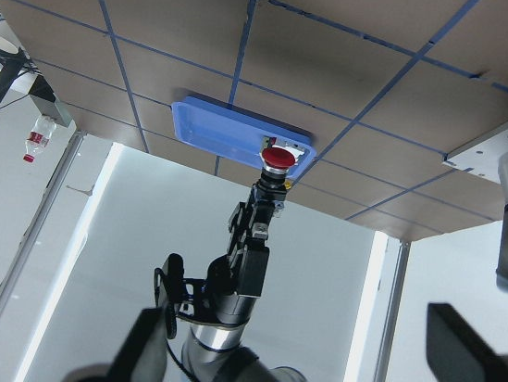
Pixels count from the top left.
The forward offset of the red cap seen at column 279, row 159 from the gripper's fingertips along the tool axis is 16.0 inches.
For pointing at the red cap seen at column 279, row 159, the required shift in the wrist image is up.
